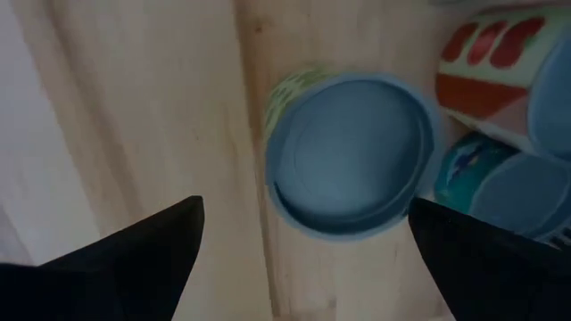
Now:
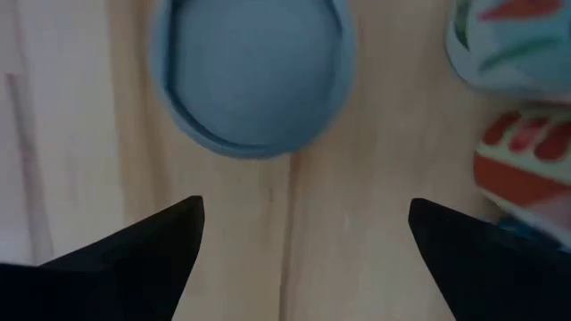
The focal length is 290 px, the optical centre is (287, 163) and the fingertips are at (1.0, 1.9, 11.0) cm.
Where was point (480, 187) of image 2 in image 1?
[443, 107]
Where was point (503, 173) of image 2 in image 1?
[463, 88]
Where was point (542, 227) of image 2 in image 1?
[501, 135]
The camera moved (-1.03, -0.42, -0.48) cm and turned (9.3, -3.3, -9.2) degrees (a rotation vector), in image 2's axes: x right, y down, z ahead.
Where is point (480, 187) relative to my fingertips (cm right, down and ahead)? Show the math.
In image 1: (443, 107)
Lens distortion: small
With the camera's turn undone = (443, 107) rotated by (-9.3, 3.3, 9.2) degrees = (467, 181)
Shift in x = 467 - 480 = -13 px
Pixels from centre = 467 - 287 = 180 px
Depth = (focal length · move right - pixels from centre · move ahead) / shift = (290 · (-1.03) - 180 · (-0.48)) / (-13) = (-298.7 - (-86.4)) / (-13) = -212.3 / (-13) = 16.3 cm
Right of the camera = (x - centre x) · depth / focal length = (480 - 287) · 16.3 / 290 = 10.8 cm
Down from the camera = (y - centre y) · depth / focal length = (187 - 163) · 16.3 / 290 = 1.3 cm
Offset = (right, down, depth) - fingertips = (10.8, 1.3, 16.3) - (1.0, 1.9, 11.0) = (9.8, -0.6, 5.3) cm
Between the fingers? no
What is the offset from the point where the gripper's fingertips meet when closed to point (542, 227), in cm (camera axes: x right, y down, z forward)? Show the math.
In image 1: (501, 135)
Lens distortion: small, but the point shifts too little to triangulate reliably
Depth ≈ 11.9 cm
Right of the camera ≈ 10.6 cm
Down from the camera ≈ 2.7 cm
Offset = (right, down, depth) - fingertips = (10.6, 2.7, 11.9) - (1.0, 1.9, 11.0) = (9.6, 0.8, 0.9) cm
Between the fingers? no
